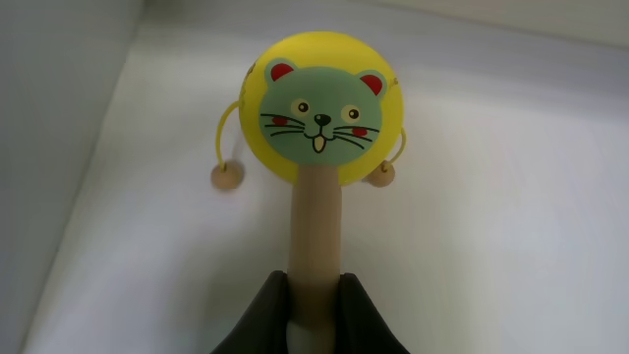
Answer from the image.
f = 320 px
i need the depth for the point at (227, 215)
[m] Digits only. 0.131
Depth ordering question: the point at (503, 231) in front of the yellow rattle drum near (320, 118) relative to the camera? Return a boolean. false
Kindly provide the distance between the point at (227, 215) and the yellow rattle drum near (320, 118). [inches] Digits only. 2.3
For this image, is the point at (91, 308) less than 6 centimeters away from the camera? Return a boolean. false
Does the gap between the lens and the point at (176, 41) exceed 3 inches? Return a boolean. true
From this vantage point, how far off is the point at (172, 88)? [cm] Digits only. 14.9
